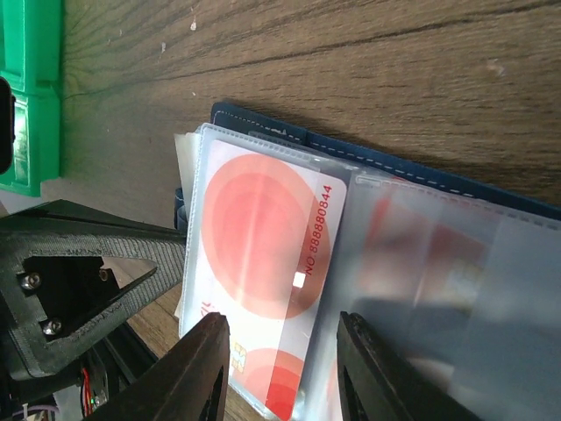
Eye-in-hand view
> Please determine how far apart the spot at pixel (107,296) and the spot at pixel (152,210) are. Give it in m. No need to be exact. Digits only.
0.06
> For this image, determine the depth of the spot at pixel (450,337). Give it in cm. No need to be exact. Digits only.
8
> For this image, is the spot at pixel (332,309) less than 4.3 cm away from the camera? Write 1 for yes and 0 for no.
0
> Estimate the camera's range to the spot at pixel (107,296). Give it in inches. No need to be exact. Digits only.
7
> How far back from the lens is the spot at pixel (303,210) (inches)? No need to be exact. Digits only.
4
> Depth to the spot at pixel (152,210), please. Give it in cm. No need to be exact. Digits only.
21
